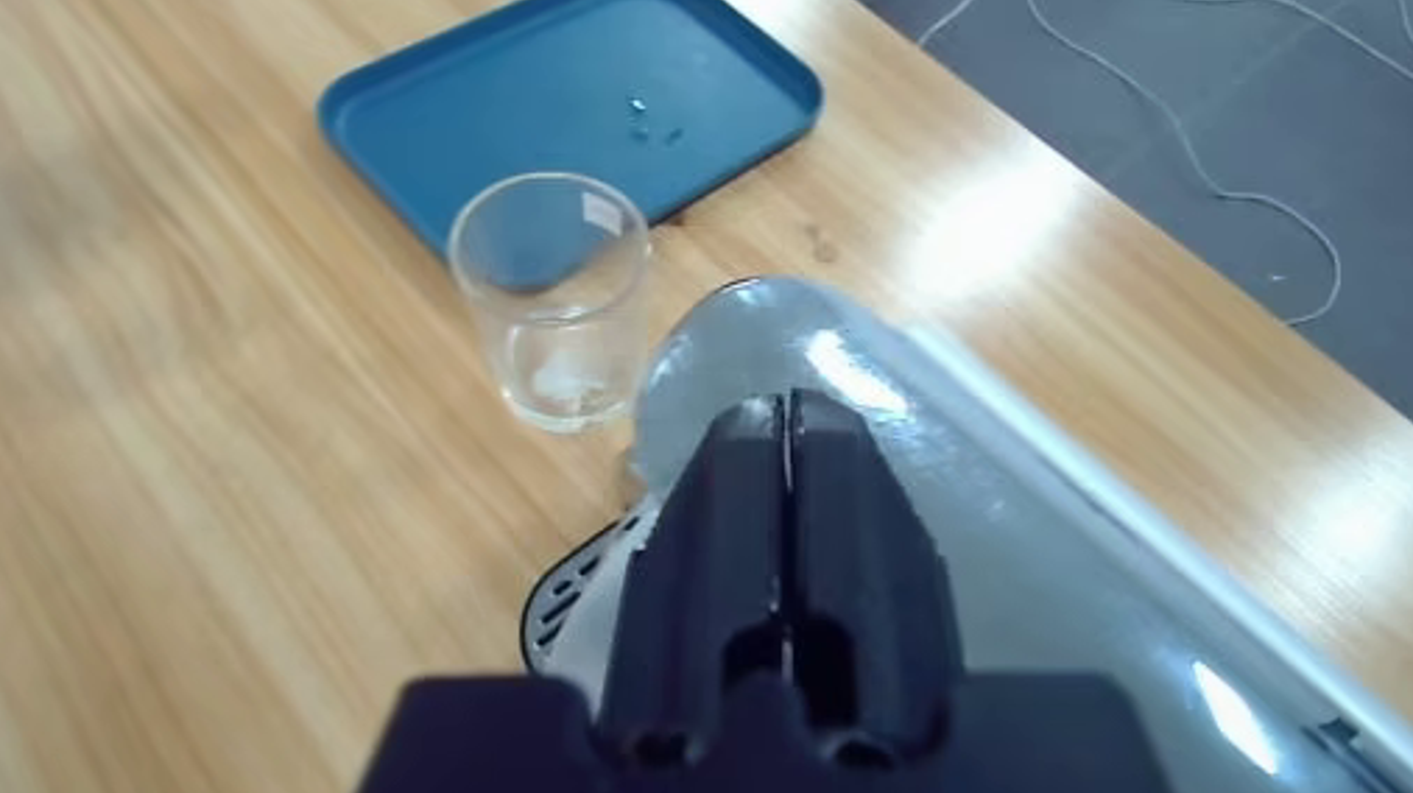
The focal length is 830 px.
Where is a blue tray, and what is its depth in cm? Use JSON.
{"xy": [621, 76], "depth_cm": 46.4}
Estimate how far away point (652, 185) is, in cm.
42.8
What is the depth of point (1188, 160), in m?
1.642
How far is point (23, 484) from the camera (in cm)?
32.0
